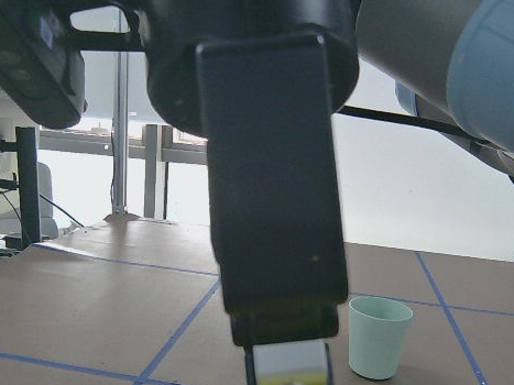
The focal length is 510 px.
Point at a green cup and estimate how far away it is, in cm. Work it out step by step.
Location: (380, 321)
Edges: (380, 298), (380, 378)
Apparent span = 378 - 298 = 80 px
True span ~ 10.0 cm
Depth = focal length * true span / apparent span = 510 * 10.0 / 80 = 63.8 cm
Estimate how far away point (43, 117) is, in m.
0.203
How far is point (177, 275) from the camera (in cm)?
94.5
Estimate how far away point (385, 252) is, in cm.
124.3
